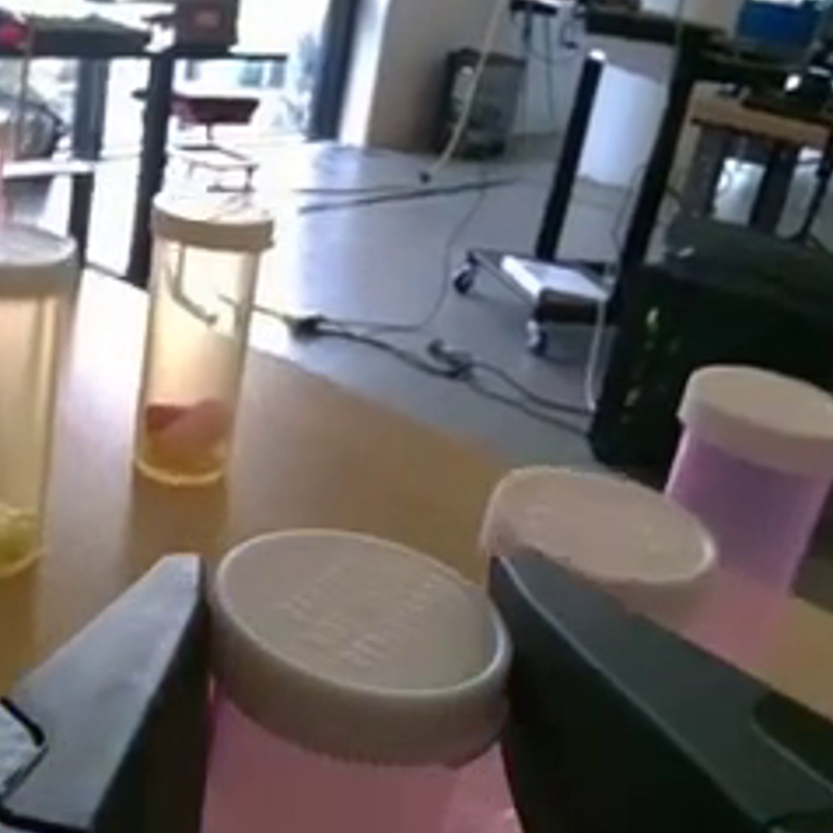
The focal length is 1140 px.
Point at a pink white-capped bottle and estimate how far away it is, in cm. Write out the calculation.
Location: (775, 435)
Endpoints: (670, 482), (809, 540)
Apparent size = √((809 - 670)² + (540 - 482)²) = 151 px
Actual size ≈ 2.2 cm
Depth = focal length · actual size / apparent size = 1140 · 2.2 / 151 = 16.6 cm
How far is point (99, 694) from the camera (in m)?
0.075
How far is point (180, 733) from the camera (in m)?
0.081
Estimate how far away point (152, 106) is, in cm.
310.4
